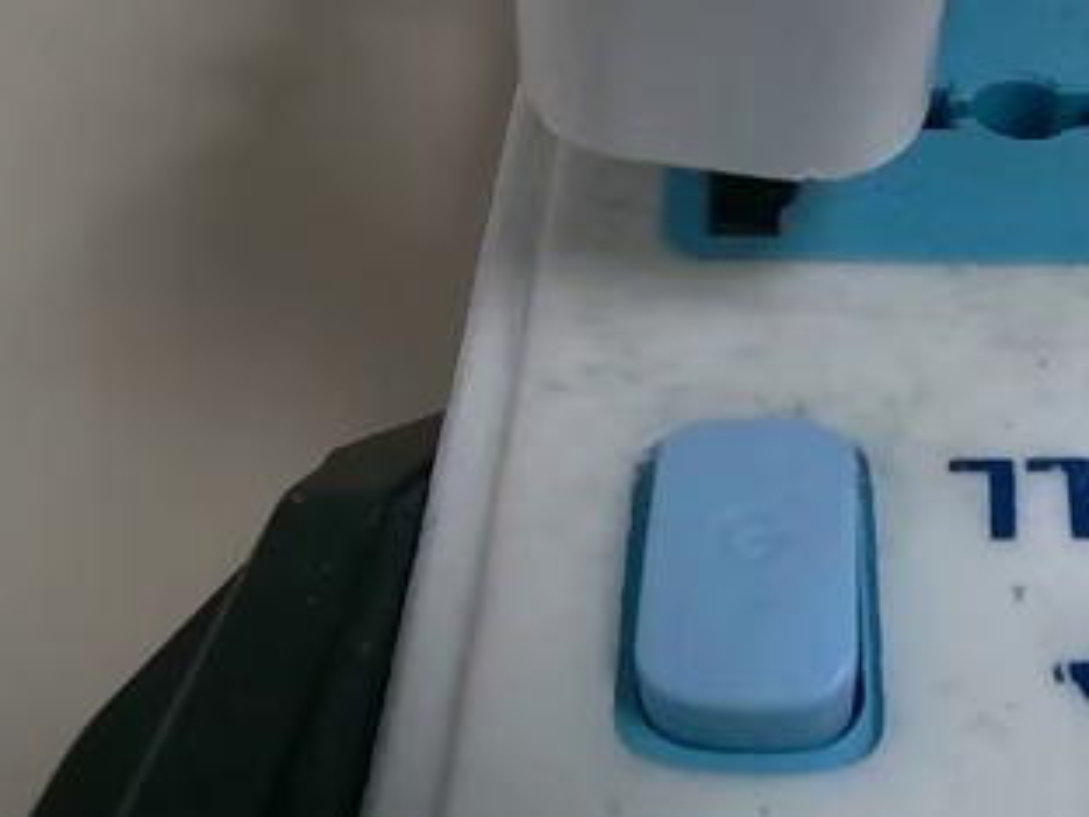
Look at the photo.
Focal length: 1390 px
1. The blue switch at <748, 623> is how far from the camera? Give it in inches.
about 2.6 in
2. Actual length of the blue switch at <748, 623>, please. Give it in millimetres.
about 18 mm
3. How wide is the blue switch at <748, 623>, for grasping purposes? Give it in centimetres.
about 1.2 cm
